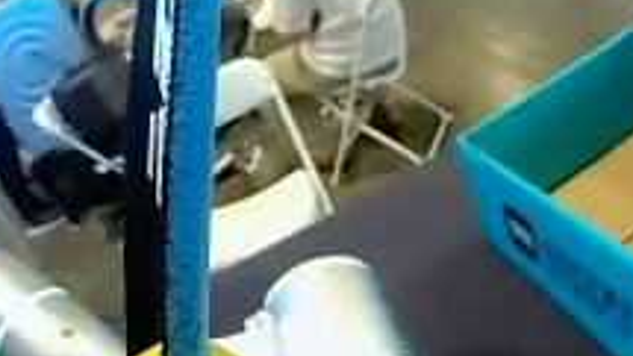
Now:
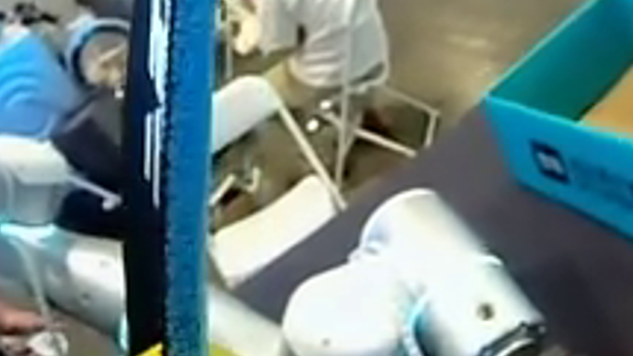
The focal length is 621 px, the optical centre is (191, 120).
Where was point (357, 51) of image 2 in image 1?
[370, 45]
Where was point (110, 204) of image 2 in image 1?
[103, 169]
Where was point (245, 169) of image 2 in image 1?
[246, 147]
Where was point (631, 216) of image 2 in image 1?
[600, 321]
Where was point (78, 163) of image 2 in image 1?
[73, 123]
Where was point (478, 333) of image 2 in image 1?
out of view
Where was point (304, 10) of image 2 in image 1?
out of view
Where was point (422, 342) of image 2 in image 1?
out of view
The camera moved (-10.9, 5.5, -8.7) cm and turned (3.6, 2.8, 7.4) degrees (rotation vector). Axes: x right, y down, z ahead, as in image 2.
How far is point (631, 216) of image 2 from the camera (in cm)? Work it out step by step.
Same point in image 1: (600, 321)
Lens distortion: too large to triangulate
Depth ~ 52.6 cm
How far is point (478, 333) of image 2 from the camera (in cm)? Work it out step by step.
Same point in image 1: out of view, so can't triangulate
Depth ~ 42.4 cm
